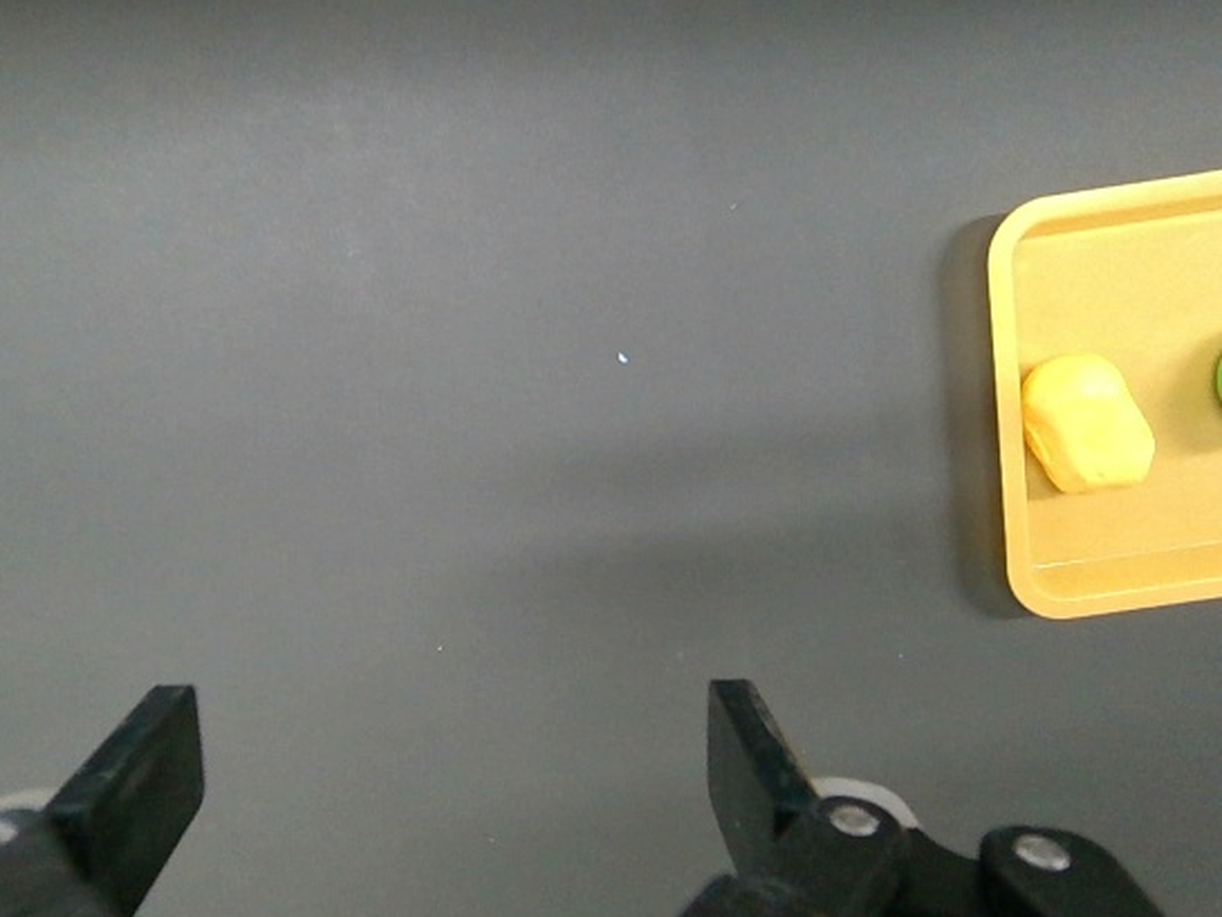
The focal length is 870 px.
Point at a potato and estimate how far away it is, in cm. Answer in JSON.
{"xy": [1086, 424], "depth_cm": 50.7}
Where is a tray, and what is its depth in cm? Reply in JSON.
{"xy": [1108, 572], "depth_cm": 56.2}
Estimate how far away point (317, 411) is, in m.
0.558
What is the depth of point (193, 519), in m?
0.569
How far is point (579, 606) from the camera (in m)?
0.578
